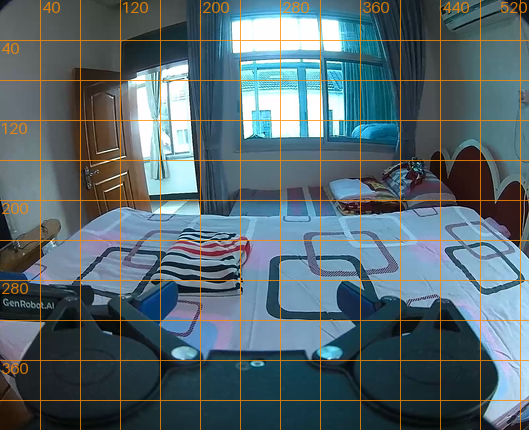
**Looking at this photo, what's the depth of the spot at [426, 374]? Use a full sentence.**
The spot at [426, 374] appears at a camera distance of 0.04 metres.

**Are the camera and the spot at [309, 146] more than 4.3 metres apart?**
nope

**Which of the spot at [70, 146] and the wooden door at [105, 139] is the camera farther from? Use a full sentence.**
Comparing the wooden door at [105, 139] and the spot at [70, 146], the more distant object is the wooden door at [105, 139].

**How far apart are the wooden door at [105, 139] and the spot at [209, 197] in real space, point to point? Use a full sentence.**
From the wooden door at [105, 139] to the spot at [209, 197] it is 1.19 metres.

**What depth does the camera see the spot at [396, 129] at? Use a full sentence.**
The spot at [396, 129] is at a depth of 2.03 metres.

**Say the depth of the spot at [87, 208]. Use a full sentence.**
The spot at [87, 208] has a depth from the camera of 1.81 metres.

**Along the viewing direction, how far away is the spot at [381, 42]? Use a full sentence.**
Looking through the camera, the spot at [381, 42] is about 1.60 metres away.

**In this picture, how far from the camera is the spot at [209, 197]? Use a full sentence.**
The picture puts the spot at [209, 197] at a depth of 2.29 metres.

